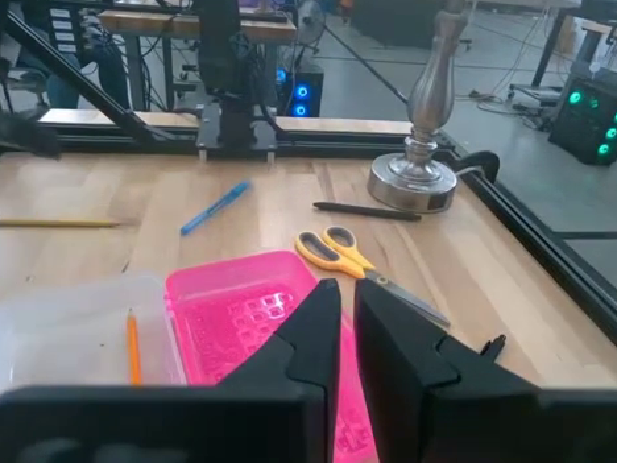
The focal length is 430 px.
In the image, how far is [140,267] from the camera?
448 mm

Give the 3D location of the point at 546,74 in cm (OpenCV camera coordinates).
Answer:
(254.8, -168.0, 452.8)

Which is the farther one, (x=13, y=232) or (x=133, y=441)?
(x=13, y=232)

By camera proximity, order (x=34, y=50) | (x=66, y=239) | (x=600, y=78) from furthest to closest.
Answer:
1. (x=600, y=78)
2. (x=34, y=50)
3. (x=66, y=239)

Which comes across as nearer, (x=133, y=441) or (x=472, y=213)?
(x=133, y=441)

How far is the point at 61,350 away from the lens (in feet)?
1.140

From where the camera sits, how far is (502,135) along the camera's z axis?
3.689 meters

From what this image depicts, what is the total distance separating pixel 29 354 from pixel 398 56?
211.07 inches

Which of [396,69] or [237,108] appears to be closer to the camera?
[237,108]

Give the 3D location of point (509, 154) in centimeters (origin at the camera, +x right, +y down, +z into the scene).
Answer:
(157.0, -59.8, 331.8)

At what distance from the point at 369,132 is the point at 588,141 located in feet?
10.809

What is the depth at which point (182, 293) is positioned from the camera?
0.400 m

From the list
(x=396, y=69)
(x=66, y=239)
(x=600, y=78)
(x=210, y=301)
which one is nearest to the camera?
(x=210, y=301)

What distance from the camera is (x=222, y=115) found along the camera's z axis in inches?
26.49

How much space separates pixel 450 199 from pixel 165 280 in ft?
1.339

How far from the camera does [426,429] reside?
2.46 inches

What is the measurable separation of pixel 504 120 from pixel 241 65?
4.003m

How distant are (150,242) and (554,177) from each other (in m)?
3.223

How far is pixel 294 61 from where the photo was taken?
293.9cm

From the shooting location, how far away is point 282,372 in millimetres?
60

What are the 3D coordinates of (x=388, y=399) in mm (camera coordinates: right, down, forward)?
(15, 31, 79)

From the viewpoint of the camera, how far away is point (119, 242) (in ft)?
1.569

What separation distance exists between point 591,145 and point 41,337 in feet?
12.681
